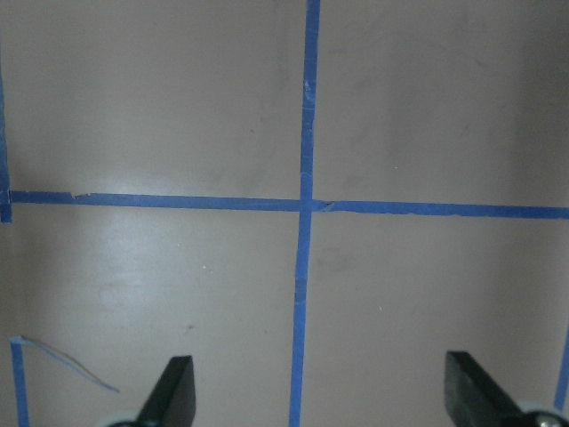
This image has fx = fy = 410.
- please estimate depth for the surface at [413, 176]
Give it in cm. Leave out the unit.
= 33.5
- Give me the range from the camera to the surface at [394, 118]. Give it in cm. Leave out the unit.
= 32.7
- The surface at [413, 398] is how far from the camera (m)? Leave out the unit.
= 0.371
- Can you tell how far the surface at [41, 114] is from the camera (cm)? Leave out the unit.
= 32.5
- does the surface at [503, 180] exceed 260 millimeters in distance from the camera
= yes
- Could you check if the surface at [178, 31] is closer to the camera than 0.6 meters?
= yes
